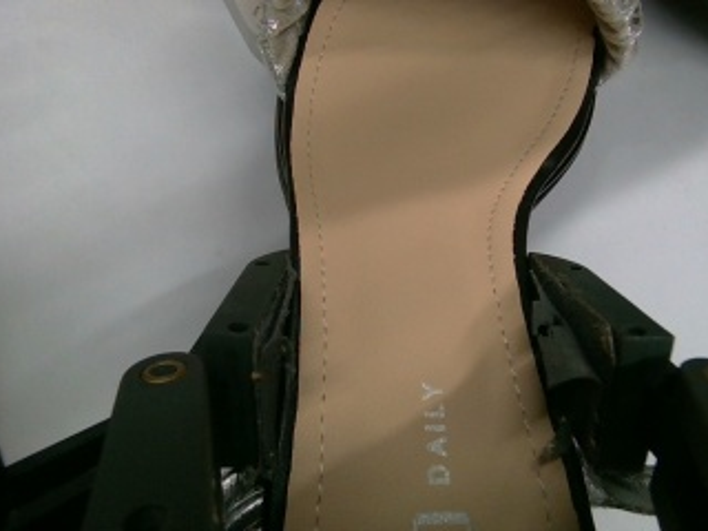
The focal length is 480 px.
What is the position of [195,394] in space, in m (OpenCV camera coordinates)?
(-0.020, 0.017, 0.062)

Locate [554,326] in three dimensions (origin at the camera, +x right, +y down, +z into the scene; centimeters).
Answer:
(3.5, 1.1, 8.2)

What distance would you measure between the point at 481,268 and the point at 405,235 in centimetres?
1.6

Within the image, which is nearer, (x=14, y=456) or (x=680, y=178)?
(x=14, y=456)

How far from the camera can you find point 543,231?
149mm

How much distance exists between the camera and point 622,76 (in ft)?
0.548

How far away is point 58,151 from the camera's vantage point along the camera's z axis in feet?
0.477

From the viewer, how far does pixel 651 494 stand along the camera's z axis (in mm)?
70

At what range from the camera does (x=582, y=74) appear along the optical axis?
107mm

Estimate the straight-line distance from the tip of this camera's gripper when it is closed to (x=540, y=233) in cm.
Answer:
6.0

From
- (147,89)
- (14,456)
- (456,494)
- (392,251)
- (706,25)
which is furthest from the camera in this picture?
(706,25)

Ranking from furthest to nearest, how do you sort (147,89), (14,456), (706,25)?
1. (706,25)
2. (147,89)
3. (14,456)

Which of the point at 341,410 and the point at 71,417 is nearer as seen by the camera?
the point at 341,410

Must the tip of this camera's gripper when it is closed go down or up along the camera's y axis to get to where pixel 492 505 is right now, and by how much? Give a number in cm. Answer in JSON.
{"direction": "down", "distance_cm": 2.8}

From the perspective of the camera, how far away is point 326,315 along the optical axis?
3.44 inches

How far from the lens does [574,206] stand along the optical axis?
0.500ft

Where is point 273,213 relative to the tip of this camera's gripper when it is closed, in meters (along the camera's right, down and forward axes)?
(-0.038, -0.023, 0.032)

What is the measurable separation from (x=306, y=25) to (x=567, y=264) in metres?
0.080

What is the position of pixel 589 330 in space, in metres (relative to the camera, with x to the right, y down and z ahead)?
(0.037, 0.010, 0.074)

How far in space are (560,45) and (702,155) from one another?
8.8cm

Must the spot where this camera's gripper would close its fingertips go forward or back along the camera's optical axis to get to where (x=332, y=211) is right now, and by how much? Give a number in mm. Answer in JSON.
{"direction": "back", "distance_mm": 17}

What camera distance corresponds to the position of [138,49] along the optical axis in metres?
0.156

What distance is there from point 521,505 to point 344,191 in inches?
2.49

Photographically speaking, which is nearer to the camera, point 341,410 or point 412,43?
point 341,410

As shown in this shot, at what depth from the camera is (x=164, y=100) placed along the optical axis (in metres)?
0.152

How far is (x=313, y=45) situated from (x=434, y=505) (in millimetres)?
97

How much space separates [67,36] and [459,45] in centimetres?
12.6
